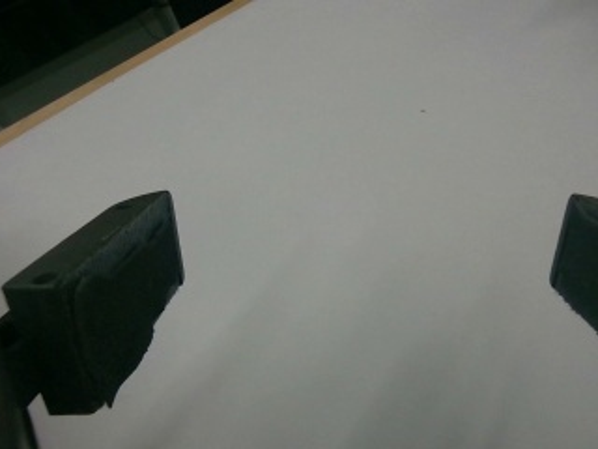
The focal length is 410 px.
For the log: distance between the surface at (249, 90) and the surface at (361, 266) (metres)? Roughly is fine. Tell me briefly.
Answer:
The real-world distance between the surface at (249, 90) and the surface at (361, 266) is approximately 0.20 m.
The surface at (124, 324) further away than the surface at (436, 188)?
Answer:
no
Would the surface at (85, 320) be more than 0.03 m from the camera in this shot?
Answer:
yes
